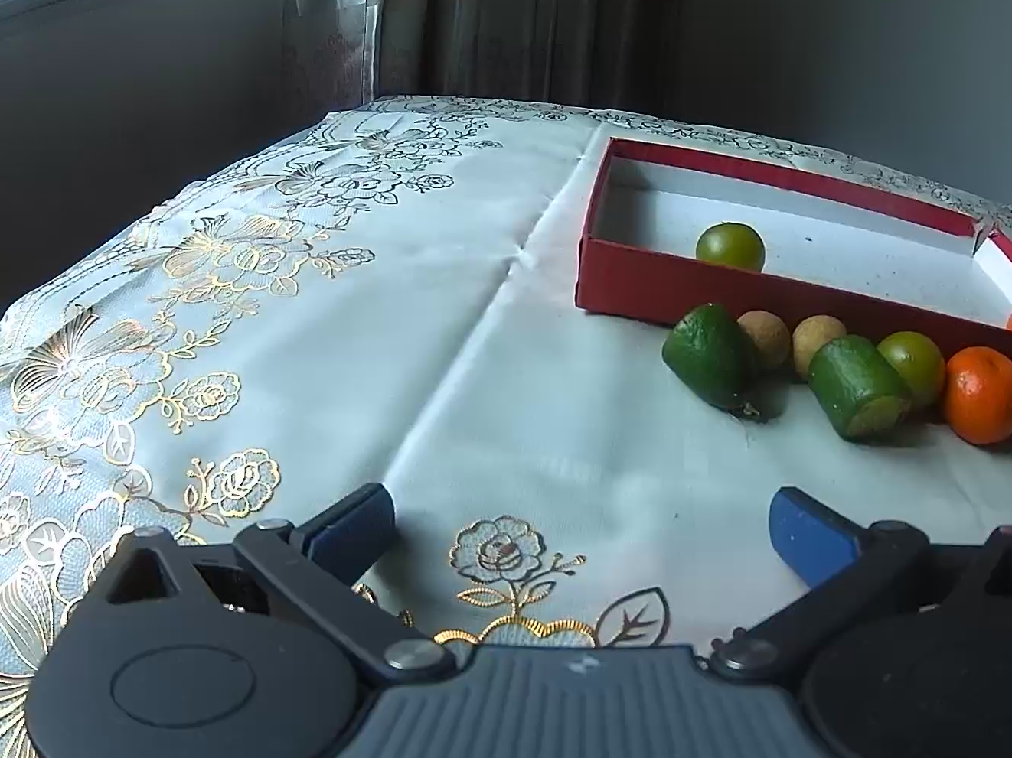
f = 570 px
Query: Pulling the dark green fruit at (706, 349) to centre it in the picture: is the leading edge its right or left side?
Result: left
Query: If the image is split into two equal columns numbered 0 and 1 from the right, which holds the red box at (876, 260), column 1 or column 0?
Result: column 0
